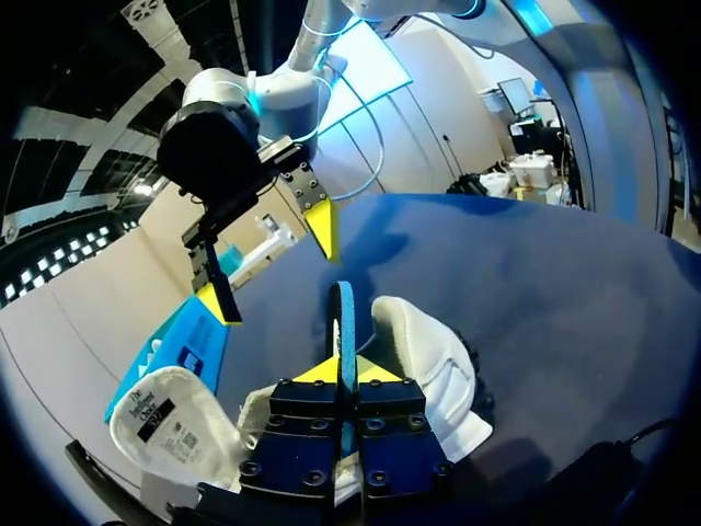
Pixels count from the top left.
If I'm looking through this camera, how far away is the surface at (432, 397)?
That's 0.091 metres.
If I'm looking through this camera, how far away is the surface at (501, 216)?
That's 0.307 metres.
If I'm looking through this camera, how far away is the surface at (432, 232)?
That's 0.390 metres.
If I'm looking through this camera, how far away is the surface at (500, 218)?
That's 0.304 metres.
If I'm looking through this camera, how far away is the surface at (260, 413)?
That's 0.111 metres.
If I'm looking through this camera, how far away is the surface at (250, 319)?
That's 0.538 metres.
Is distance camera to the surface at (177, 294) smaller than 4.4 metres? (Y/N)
Y
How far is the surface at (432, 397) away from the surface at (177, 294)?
Best guess: 2.784 metres.
